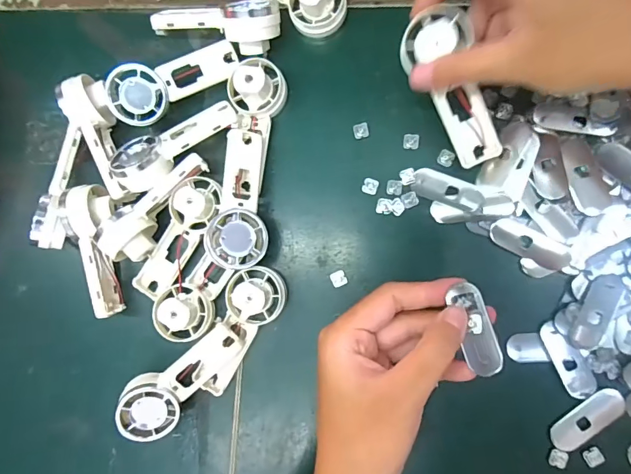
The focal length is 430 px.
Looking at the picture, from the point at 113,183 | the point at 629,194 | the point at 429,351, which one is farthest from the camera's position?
the point at 113,183

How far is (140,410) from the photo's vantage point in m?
0.280

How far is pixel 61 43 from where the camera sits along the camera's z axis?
0.331m

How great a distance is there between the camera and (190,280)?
0.302 m

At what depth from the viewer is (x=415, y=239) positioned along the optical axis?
292 mm

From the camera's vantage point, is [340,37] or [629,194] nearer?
[629,194]

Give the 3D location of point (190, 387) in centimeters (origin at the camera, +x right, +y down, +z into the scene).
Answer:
(-8.5, 10.2, 28.8)

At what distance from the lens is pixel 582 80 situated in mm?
206

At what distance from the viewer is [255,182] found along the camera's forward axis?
0.292 m

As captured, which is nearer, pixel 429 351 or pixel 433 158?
pixel 429 351

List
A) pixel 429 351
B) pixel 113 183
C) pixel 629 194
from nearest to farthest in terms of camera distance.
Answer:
pixel 429 351 < pixel 629 194 < pixel 113 183

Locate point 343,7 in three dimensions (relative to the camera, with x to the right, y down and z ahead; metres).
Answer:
(0.019, -0.157, 0.291)

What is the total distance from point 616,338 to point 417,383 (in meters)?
0.148

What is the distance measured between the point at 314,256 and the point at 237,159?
85mm

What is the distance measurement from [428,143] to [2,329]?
35.0 cm

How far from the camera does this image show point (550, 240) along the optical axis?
0.895ft

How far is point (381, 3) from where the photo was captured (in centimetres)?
30.3

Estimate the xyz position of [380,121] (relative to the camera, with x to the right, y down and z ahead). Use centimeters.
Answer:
(4.5, -8.0, 29.5)

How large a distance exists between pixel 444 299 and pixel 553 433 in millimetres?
125

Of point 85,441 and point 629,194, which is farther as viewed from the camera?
point 85,441

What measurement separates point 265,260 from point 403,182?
4.46 inches

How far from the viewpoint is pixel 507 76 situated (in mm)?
223

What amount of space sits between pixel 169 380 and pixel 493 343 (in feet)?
0.666
